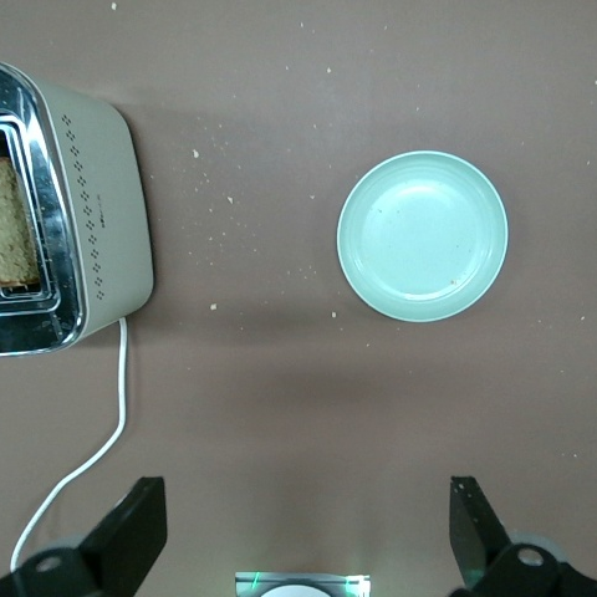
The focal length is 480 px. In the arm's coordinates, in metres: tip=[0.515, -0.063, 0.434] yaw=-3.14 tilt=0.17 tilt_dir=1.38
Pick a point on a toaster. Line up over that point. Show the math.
Toaster: pixel (66, 139)
Where the gripper would land: (342, 268)
Offset right in the picture ≈ -0.236 m
Offset up in the picture ≈ 0.139 m
Picture right, in the arm's axes = (cos(yaw), sin(yaw)) = (cos(-3.14), sin(-3.14)) = (-1.000, -0.002)
Picture up, in the arm's axes = (-sin(yaw), cos(yaw)) = (0.002, -1.000)
Move = offset right * picture right + offset up * picture up = -0.236 * (-1.000, -0.002) + 0.139 * (0.002, -1.000) = (0.236, -0.139) m
Target = tip + move = (0.515, -0.063) + (0.236, -0.139) = (0.751, -0.202) m
Distance to move = sqrt(0.236^2 + (-0.139)^2) = 0.274 m
Lined up already (within 0.02 m)? 0.274 >= 0.02, so no
